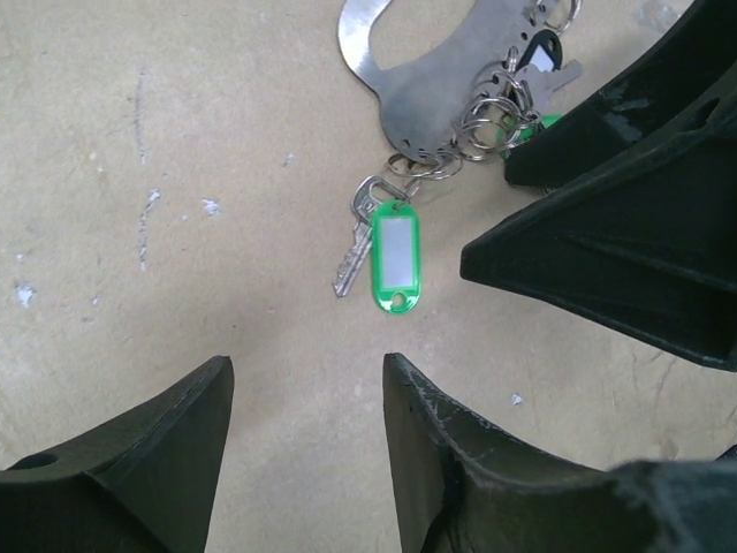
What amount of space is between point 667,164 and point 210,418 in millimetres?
126

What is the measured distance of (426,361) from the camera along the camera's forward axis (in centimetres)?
22.0

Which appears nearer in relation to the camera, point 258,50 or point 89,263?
point 89,263

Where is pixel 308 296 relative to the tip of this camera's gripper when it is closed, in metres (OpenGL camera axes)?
(-0.007, 0.018, -0.053)

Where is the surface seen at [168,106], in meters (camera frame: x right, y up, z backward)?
(-0.075, 0.064, -0.181)

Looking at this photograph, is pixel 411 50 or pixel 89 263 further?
pixel 411 50

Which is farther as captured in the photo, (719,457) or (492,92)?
(719,457)

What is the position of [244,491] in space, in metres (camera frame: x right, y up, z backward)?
(-0.048, -0.083, -0.187)

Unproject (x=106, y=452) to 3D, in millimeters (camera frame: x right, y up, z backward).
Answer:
(-40, -27, -72)

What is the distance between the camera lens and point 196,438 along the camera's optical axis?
101 mm

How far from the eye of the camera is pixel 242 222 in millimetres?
190

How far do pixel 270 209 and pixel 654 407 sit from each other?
0.230 m

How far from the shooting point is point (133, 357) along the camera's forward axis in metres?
0.173

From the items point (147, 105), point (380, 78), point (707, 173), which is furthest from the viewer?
point (380, 78)

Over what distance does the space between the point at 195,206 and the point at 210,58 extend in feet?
0.192

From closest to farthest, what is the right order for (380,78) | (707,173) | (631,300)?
(707,173)
(631,300)
(380,78)

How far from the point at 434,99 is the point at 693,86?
98 mm

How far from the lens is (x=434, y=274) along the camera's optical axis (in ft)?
0.733

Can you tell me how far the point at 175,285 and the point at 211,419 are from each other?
3.20 inches

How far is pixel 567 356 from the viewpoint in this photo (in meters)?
0.252

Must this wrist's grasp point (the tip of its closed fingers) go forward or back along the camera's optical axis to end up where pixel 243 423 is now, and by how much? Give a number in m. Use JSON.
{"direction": "forward", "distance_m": 0.041}

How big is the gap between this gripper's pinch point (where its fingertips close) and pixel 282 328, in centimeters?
5.1

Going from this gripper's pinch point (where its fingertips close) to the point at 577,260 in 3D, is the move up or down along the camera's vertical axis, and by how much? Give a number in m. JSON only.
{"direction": "up", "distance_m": 0.031}

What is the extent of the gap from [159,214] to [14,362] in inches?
2.76

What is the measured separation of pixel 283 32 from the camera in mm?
200

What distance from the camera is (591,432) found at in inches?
10.10

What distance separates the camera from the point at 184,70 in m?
0.184
